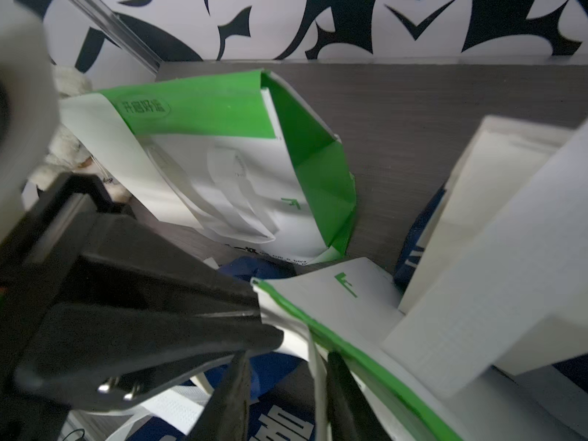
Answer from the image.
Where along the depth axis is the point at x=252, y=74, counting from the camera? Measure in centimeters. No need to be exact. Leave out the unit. 12
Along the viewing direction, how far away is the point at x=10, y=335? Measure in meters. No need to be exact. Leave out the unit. 0.07
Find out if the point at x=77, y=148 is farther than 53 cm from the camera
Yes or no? no
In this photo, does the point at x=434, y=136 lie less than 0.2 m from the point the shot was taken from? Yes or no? no
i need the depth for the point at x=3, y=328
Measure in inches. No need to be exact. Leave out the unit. 3
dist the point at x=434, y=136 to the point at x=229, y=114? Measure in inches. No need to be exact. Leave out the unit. 12
